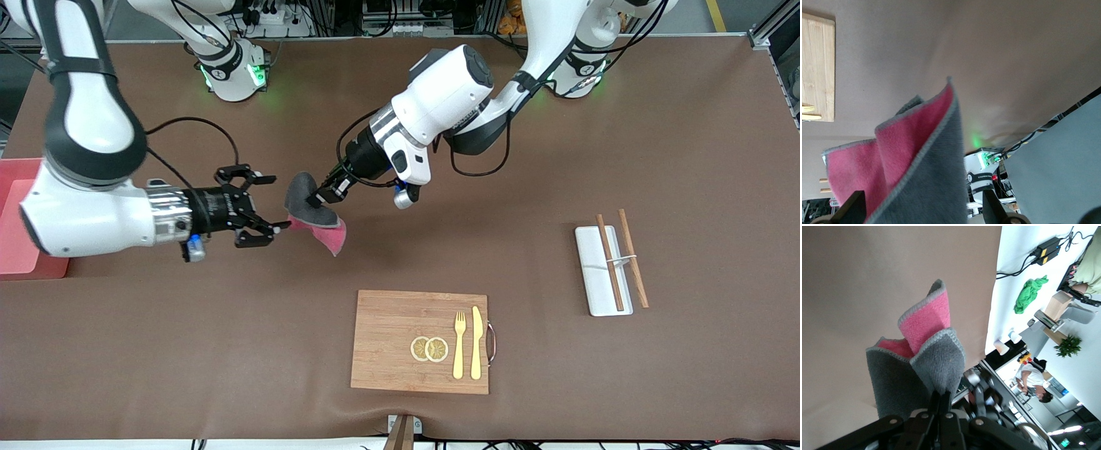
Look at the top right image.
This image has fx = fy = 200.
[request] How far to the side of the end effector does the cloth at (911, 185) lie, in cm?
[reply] Left 1.2 cm
